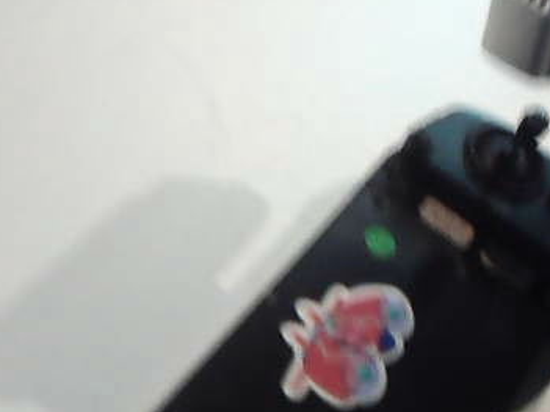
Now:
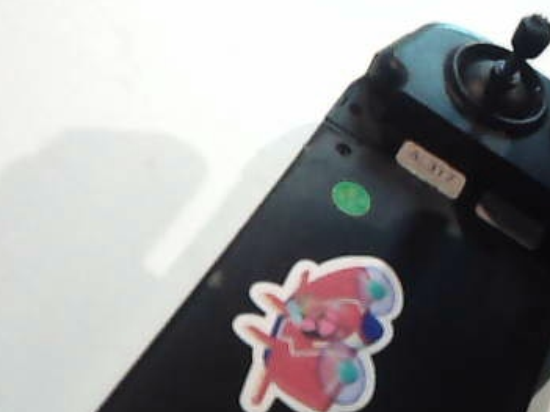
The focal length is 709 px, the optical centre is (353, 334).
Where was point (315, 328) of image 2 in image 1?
[343, 337]
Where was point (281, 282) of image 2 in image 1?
[318, 299]
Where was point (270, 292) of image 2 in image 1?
[310, 306]
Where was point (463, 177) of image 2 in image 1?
[472, 231]
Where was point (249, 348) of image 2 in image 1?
[291, 348]
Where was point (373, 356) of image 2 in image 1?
[387, 364]
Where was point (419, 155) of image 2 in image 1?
[438, 213]
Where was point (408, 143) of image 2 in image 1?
[427, 198]
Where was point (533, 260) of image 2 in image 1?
[521, 297]
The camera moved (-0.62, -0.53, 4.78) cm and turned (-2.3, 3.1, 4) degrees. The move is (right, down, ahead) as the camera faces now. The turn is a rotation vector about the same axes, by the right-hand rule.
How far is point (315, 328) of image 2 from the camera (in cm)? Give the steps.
In image 1: (343, 337)
Lens distortion: small
Without the rotation = (343, 337) rotated by (2.3, -3.1, -4) degrees = (304, 311)
Parallax in y = 311 − 328 = -17 px
Pixels from centre = 311 − 334 = -23 px
Depth = (focal length × move down − pixels from centre × move ahead) ÷ parallax = (709 × (-0.53) − (-23) × 4.78) ÷ (-17) = (-375.77 − (-109.94)) ÷ (-17) = -265.83 ÷ (-17) = 15.6 cm
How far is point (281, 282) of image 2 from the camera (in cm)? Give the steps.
In image 1: (318, 299)
Lens distortion: small
Without the rotation = (318, 299) rotated by (2.3, -3.1, -4) degrees = (276, 274)
Parallax in y = 274 − 282 = -8 px, too small to triangulate
Depth ≈ 15.7 cm
